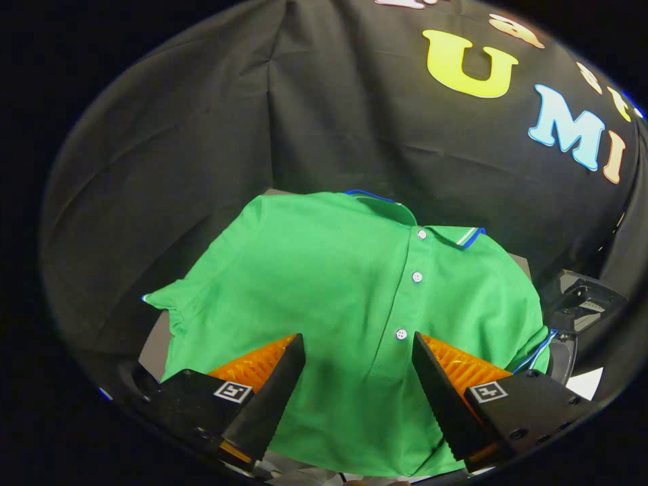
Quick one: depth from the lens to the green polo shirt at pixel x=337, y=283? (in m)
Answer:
0.184 metres
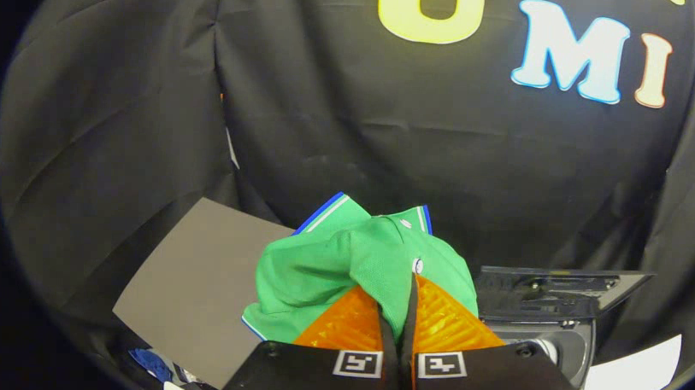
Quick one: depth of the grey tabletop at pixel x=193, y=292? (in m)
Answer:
0.333 metres
